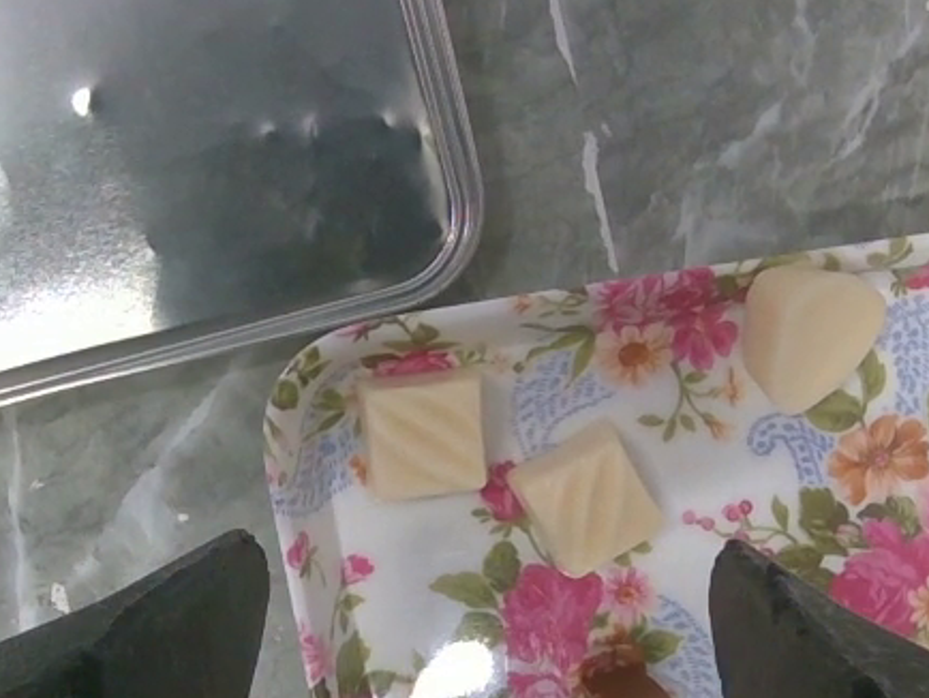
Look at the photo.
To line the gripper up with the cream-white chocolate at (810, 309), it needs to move 2.5 inches to the right.
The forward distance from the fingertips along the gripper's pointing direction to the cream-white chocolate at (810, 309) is 2.3 inches.
